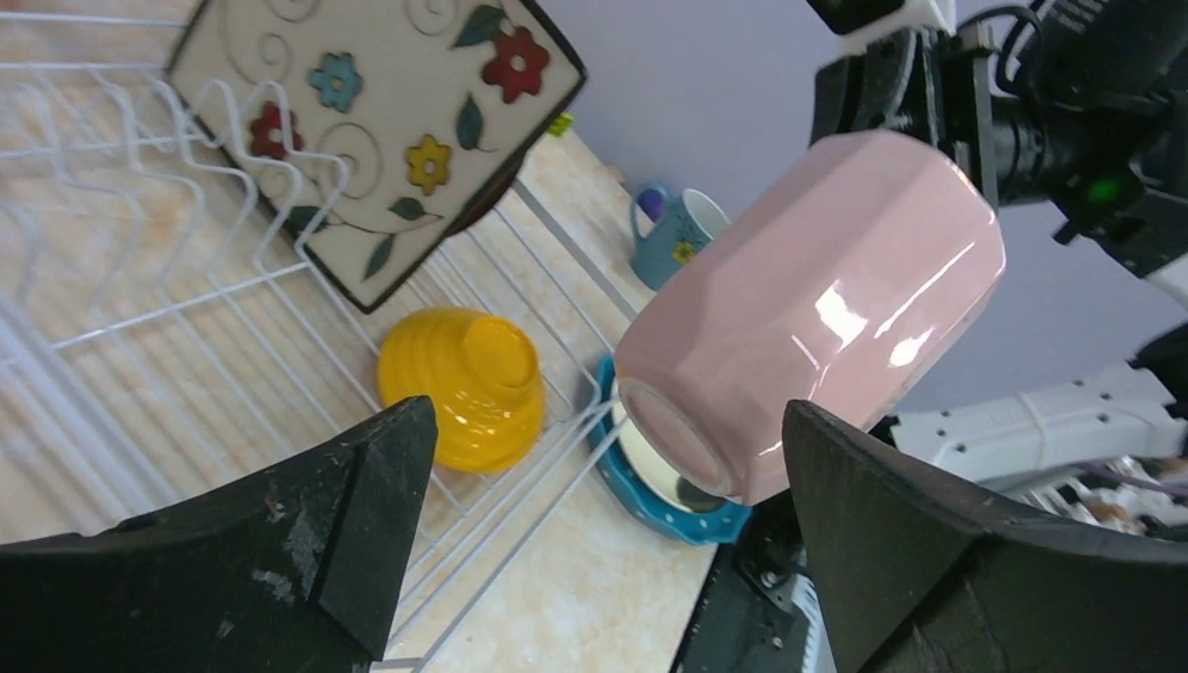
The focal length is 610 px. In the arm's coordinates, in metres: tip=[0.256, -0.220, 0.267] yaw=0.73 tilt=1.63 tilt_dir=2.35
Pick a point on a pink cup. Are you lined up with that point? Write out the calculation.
Pink cup: pixel (823, 302)
Spot straight below the gripper: (296, 667)
Gap right in the image ≈ 0.040 m
Gap up in the image ≈ 0.028 m
Image right, in the arm's axes = (cos(yaw), sin(yaw)) = (cos(0.73), sin(0.73)) = (0.745, 0.667)
Image up, in the arm's axes = (-sin(yaw), cos(yaw)) = (-0.667, 0.745)
Move = gap right * image right + gap up * image up = 0.040 * (0.745, 0.667) + 0.028 * (-0.667, 0.745) = (0.011, 0.048) m
Target = tip + move = (0.256, -0.220) + (0.011, 0.048) = (0.267, -0.172) m
Length of the move = sqrt(0.011^2 + 0.048^2) = 0.049 m
Lined up (within 0.02 m)? 0.049 >= 0.02, so no
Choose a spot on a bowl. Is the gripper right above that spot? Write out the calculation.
Bowl: pixel (456, 354)
Spot straight below the gripper: (296, 667)
Gap right in the image ≈ 0.018 m
Gap up in the image ≈ 0.166 m
Image right, in the arm's axes = (cos(yaw), sin(yaw)) = (cos(0.73), sin(0.73)) = (0.745, 0.667)
Image up, in the arm's axes = (-sin(yaw), cos(yaw)) = (-0.667, 0.745)
Move = gap right * image right + gap up * image up = 0.018 * (0.745, 0.667) + 0.166 * (-0.667, 0.745) = (-0.097, 0.136) m
Target = tip + move = (0.256, -0.220) + (-0.097, 0.136) = (0.159, -0.084) m
Length of the move = sqrt((-0.097)^2 + 0.136^2) = 0.167 m
Lined up (within 0.02 m)? 0.167 >= 0.02, so no
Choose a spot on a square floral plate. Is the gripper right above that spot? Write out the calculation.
Square floral plate: pixel (426, 83)
Spot straight below the gripper: (296, 667)
Gap right in the image ≈ -0.068 m, ignoring height (the point only appears right of the landing spot because of the viewpoint)
Gap up in the image ≈ 0.262 m
Image right, in the arm's axes = (cos(yaw), sin(yaw)) = (cos(0.73), sin(0.73)) = (0.745, 0.667)
Image up, in the arm's axes = (-sin(yaw), cos(yaw)) = (-0.667, 0.745)
Move = gap right * image right + gap up * image up = -0.068 * (0.745, 0.667) + 0.262 * (-0.667, 0.745) = (-0.225, 0.150) m
Target = tip + move = (0.256, -0.220) + (-0.225, 0.150) = (0.031, -0.070) m
Length of the move = sqrt((-0.225)^2 + 0.150^2) = 0.270 m
Lined up (within 0.02 m)? 0.270 >= 0.02, so no
